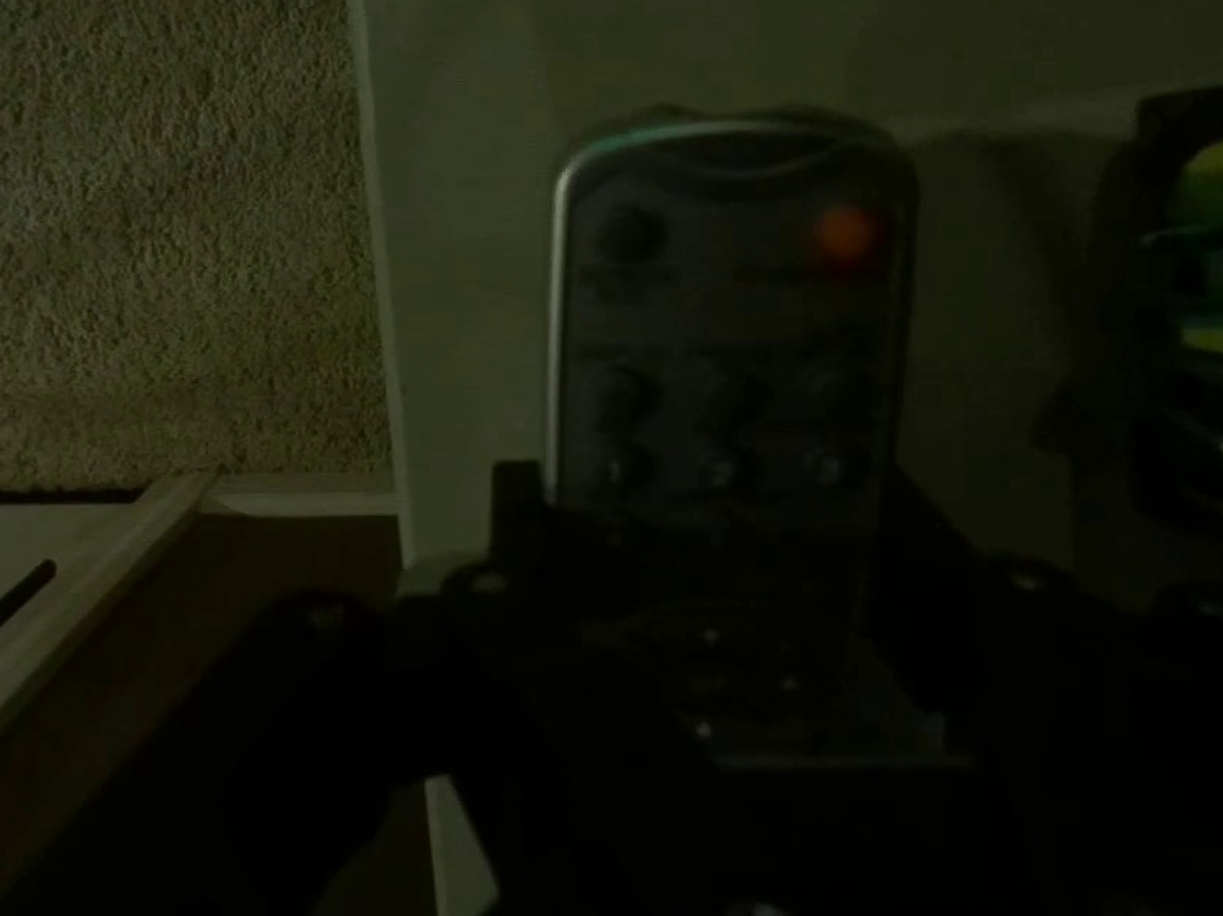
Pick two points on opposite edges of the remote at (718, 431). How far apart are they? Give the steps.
True size ≈ 4.6 cm
Edge pixels: (547, 426), (893, 438)
Size in pixels = √((893 - 547)² + (438 - 426)²) = 346 px
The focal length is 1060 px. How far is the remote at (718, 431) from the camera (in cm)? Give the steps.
Distance from the camera = focal length × true size / size in pixels = 1060 × 4.6 / 346 = 14.1 cm
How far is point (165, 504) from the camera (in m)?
0.91
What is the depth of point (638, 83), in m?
0.17
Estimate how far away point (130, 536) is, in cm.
85.6
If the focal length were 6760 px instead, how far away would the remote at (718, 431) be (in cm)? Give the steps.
Distance from the camera = focal length × true size / size in pixels = 6760 × 4.6 / 346 = 89.9 cm
